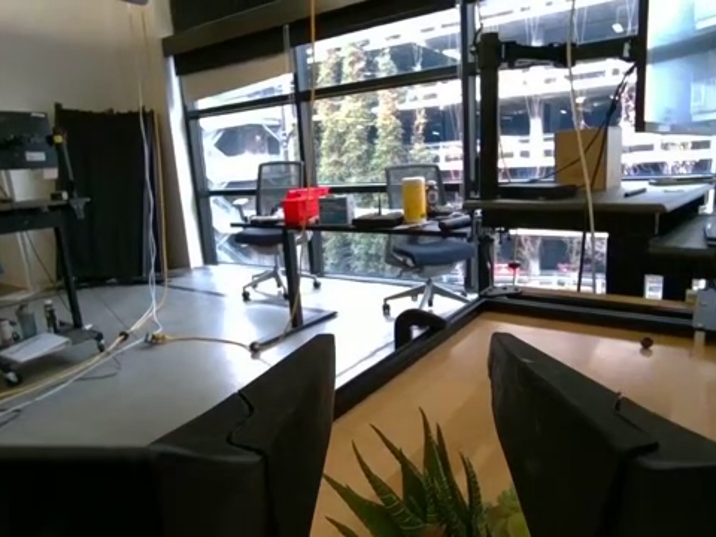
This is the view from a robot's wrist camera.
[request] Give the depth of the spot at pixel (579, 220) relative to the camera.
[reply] 1042 mm
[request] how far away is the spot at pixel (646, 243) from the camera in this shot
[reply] 956 mm
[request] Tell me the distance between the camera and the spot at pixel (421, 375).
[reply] 590 mm
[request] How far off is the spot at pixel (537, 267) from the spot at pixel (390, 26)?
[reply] 1919 mm
